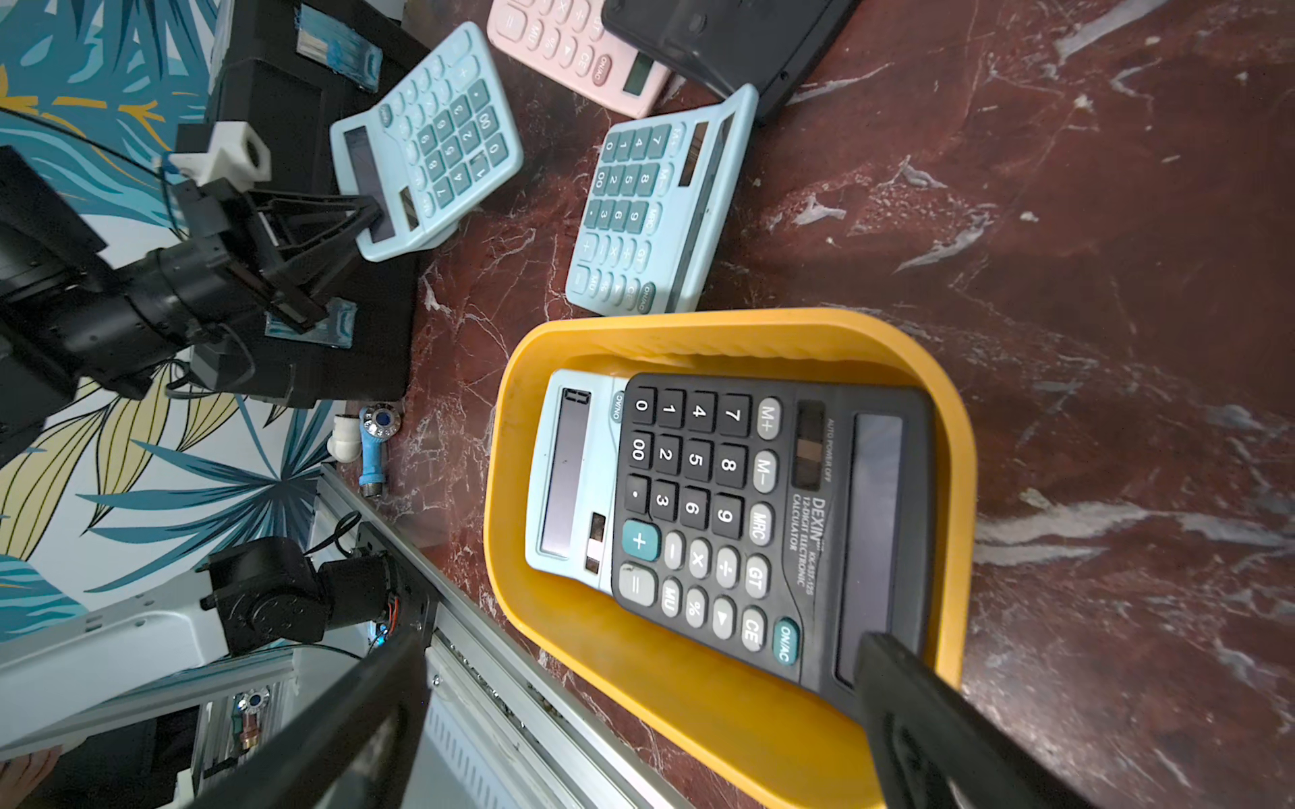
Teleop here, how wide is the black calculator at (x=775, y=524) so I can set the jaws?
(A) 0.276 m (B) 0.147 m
(B)
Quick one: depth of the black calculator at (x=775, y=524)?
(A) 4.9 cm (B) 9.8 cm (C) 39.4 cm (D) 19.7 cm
(D)
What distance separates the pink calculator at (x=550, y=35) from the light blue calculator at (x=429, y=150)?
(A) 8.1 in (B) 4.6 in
(B)
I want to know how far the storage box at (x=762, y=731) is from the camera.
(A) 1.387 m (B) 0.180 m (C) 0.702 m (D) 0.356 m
(B)
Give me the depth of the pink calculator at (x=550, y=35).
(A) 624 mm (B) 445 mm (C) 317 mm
(C)
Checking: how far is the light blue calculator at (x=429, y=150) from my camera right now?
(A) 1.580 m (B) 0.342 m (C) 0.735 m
(B)
